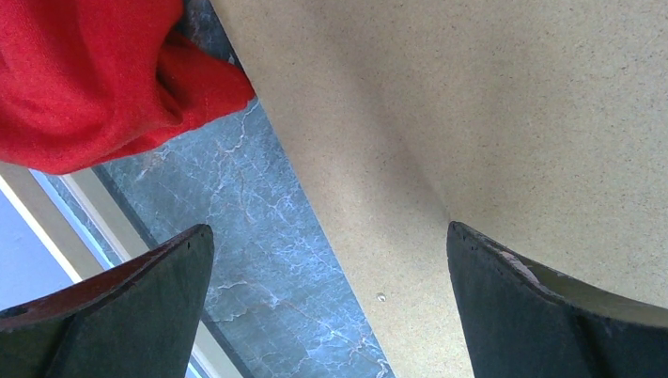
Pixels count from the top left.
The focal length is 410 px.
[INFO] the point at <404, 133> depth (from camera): 15 centimeters
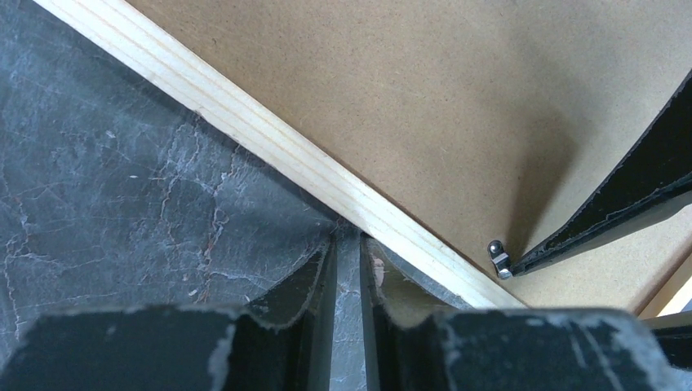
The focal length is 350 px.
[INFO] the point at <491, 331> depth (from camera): 3 centimeters
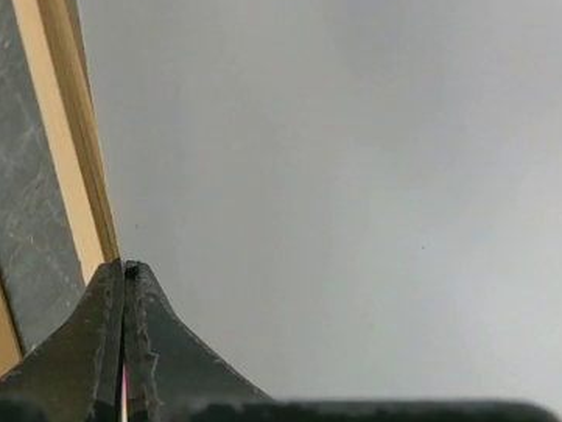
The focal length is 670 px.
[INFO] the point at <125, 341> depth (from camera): 10 centimeters
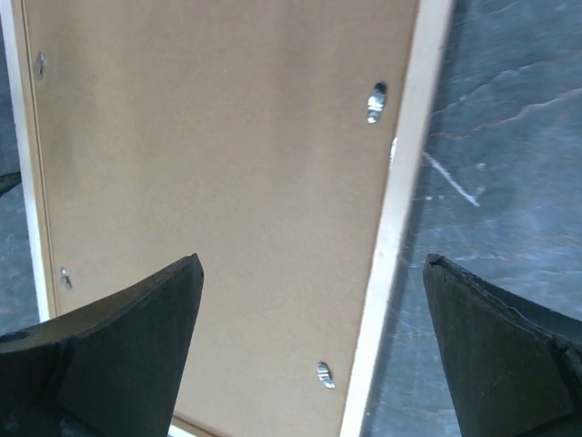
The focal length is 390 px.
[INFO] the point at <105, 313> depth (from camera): 9 centimeters
